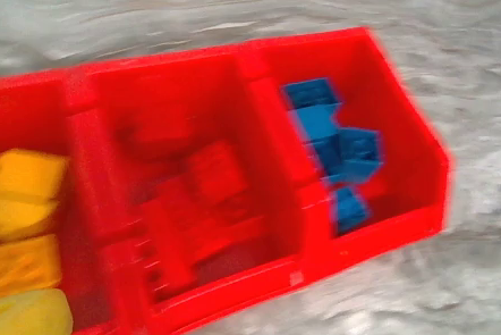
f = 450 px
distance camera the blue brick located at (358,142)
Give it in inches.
14.5

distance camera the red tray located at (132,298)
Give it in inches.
9.6

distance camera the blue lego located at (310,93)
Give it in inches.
16.0

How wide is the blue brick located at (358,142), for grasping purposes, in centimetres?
3.1

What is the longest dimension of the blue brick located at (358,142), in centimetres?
4.5

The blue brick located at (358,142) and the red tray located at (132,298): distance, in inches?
8.3

